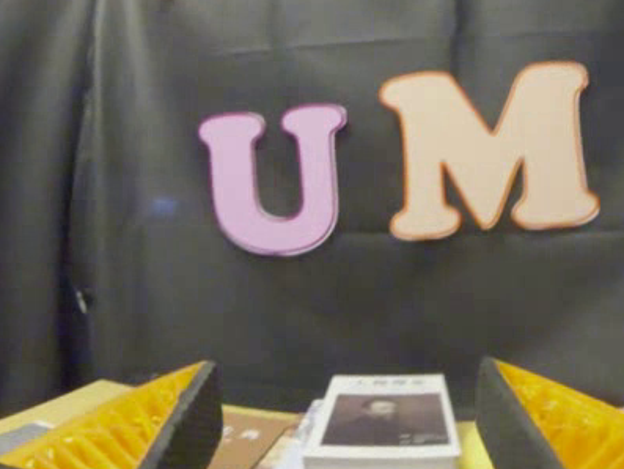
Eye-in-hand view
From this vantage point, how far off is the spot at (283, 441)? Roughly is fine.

~65 centimeters

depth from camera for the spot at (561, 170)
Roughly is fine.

~81 centimeters

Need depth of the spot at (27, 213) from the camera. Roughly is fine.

~101 centimeters

